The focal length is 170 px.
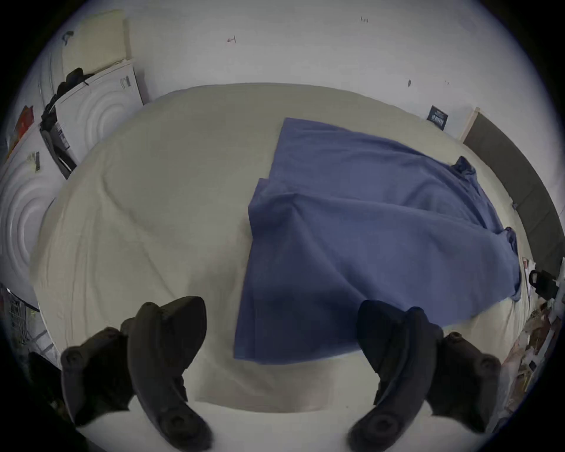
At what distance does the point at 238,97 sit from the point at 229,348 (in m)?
0.603

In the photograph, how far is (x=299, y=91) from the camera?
19.25 inches

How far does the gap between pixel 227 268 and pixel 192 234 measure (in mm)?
53

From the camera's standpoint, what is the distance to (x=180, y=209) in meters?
0.164

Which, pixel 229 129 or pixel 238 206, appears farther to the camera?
pixel 229 129

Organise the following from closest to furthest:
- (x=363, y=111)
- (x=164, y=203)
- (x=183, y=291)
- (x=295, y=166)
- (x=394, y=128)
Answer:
(x=183, y=291) → (x=164, y=203) → (x=295, y=166) → (x=394, y=128) → (x=363, y=111)

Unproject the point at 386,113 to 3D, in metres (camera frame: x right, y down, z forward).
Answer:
(0.389, -0.427, 0.455)

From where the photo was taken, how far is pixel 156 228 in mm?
150

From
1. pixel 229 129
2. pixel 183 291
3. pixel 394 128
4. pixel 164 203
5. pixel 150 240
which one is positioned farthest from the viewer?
pixel 394 128

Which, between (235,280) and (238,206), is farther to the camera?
(238,206)

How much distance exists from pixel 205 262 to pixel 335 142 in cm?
25.1

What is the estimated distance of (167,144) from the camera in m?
0.246

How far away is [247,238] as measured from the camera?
0.151m

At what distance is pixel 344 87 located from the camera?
25.39 inches

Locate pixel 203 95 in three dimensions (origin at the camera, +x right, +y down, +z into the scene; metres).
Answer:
(-0.312, -0.515, 0.473)

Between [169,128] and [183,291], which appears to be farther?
[169,128]

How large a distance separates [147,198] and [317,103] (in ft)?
1.582

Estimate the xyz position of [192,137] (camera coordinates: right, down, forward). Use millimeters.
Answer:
(-170, -167, 254)

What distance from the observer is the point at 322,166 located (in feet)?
0.699

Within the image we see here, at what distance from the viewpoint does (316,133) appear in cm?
25.2

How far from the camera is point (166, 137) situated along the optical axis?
26.3 cm

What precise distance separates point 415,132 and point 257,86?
2.155ft

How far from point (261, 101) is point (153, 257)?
45.3 centimetres
